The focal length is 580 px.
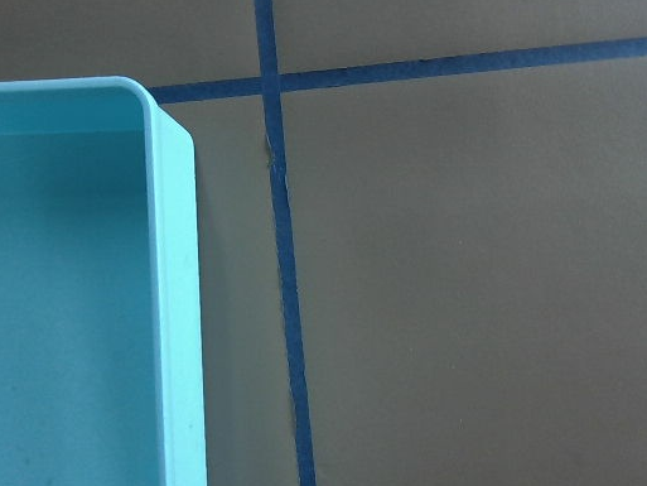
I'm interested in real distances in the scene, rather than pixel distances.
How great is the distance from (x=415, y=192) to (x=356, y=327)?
87 mm

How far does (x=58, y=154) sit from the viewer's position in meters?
0.34

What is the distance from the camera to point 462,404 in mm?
350

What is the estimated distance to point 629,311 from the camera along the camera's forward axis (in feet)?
1.12

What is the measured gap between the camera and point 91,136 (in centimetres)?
34.0

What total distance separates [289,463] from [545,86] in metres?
0.27

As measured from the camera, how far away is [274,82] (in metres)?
0.34

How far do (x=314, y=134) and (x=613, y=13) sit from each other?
7.19 inches

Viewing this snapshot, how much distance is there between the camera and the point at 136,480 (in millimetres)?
355

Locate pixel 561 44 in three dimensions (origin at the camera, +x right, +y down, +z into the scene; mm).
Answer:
(136, -113, 330)

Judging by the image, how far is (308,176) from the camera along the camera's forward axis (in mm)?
341

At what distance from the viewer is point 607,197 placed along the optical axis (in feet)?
1.10

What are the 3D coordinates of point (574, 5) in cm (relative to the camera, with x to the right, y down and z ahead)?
(14.2, -13.5, 32.8)

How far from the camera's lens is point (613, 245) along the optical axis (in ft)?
1.11

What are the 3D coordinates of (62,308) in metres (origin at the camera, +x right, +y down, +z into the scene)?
(-0.156, 0.039, 0.348)

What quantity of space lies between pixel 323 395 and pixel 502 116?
7.65 inches

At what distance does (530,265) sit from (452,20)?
0.15 meters

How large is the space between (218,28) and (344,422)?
244 mm
